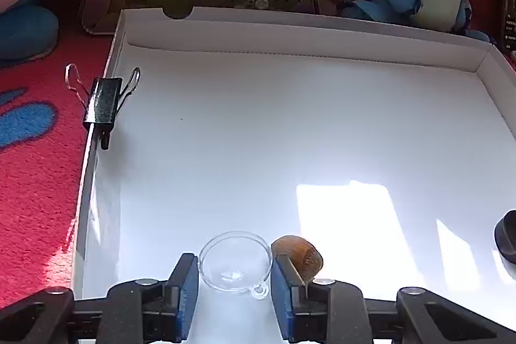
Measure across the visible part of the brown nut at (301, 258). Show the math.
Real span ~ 2.3 cm
Endpoints: (278, 238), (318, 272)
Span in pixels = sqrt((318 - 278)**2 + (272 - 238)**2) = 52 px
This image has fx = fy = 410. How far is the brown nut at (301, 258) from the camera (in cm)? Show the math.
Distance from the camera = focal length * real span / span in pixels = 410 * 2.3 / 52 = 18.1 cm
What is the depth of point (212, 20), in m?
0.266
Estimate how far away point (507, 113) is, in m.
0.279
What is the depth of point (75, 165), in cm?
20.9
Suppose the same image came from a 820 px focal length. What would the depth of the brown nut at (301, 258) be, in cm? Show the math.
Distance from the camera = focal length * real span / span in pixels = 820 * 2.3 / 52 = 36.3 cm
